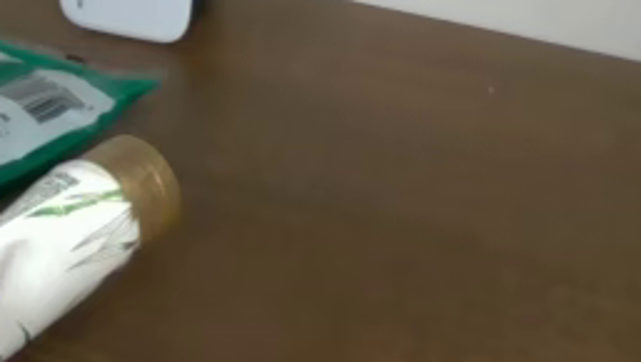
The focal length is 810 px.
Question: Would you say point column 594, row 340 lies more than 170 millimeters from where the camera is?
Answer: yes

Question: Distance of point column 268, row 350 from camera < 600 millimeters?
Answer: yes

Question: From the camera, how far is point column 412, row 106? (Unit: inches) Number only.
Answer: 19.8

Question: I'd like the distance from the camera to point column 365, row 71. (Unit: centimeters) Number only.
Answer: 53.2

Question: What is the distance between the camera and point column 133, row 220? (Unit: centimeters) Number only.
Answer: 33.3

